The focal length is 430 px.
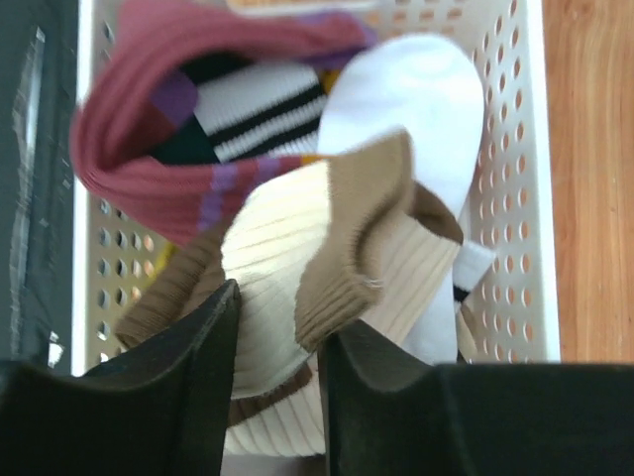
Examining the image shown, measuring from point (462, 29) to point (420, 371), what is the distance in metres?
0.217

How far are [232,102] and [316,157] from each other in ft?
0.230

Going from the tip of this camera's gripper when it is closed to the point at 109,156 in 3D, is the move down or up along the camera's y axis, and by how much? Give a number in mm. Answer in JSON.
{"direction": "up", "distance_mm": 52}

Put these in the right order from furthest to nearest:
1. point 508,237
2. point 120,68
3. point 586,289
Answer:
point 586,289 → point 508,237 → point 120,68

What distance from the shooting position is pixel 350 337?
0.095 m

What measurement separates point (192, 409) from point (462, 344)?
189 mm

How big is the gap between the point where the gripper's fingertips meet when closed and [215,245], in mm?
43

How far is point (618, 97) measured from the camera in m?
0.265

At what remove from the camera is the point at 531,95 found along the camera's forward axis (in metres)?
0.186

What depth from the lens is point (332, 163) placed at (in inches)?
5.66

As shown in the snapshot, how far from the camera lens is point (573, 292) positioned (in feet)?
0.851

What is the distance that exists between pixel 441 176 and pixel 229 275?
0.116 m

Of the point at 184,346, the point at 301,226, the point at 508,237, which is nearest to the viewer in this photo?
the point at 184,346

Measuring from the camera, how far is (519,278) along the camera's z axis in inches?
7.75

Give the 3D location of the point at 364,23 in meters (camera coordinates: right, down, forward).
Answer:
(0.025, -0.116, 0.231)

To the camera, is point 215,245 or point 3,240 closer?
point 215,245

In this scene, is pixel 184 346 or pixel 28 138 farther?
pixel 28 138

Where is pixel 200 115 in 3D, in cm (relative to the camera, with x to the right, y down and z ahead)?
(-6.2, -6.5, 22.3)

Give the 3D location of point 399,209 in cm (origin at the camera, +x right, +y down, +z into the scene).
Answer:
(2.3, -0.8, 11.9)

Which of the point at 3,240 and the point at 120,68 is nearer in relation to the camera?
the point at 120,68

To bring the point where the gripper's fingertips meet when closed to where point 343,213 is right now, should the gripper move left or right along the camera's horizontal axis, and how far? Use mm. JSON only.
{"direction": "right", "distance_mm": 21}

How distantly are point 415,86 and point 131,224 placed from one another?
0.549ft

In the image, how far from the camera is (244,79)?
0.228m

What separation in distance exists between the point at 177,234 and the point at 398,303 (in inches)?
4.23

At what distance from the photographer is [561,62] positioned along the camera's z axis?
0.268 metres

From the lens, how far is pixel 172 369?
7.2 centimetres

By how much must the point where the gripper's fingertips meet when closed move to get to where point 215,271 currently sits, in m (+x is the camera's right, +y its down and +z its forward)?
(-0.026, -0.006, 0.015)
